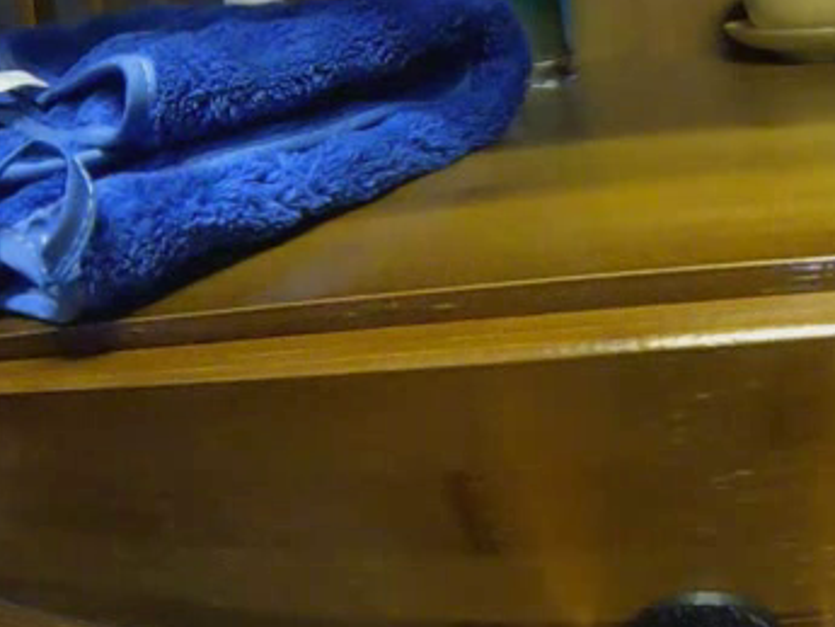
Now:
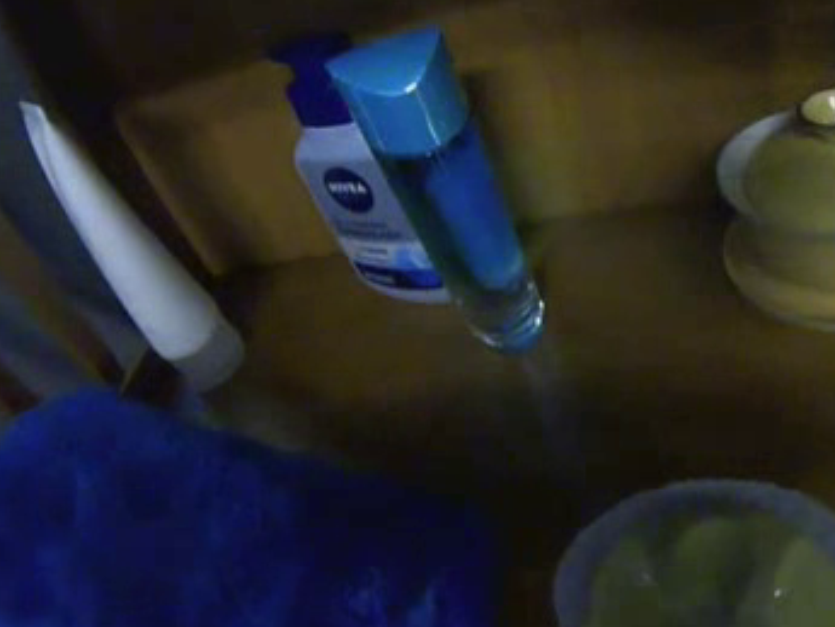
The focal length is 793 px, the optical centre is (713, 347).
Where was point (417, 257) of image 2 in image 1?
hidden
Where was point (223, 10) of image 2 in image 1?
out of view
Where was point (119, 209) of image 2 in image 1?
out of view
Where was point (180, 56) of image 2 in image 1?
out of view
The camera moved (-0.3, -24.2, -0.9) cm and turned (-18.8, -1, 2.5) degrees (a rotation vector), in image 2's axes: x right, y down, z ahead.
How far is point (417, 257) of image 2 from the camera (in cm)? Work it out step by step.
In image 1: hidden, so can't triangulate
Depth by eye ≈ 29.5 cm
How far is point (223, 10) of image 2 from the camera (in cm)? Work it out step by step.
In image 1: out of view, so can't triangulate
Depth by eye ≈ 25.1 cm
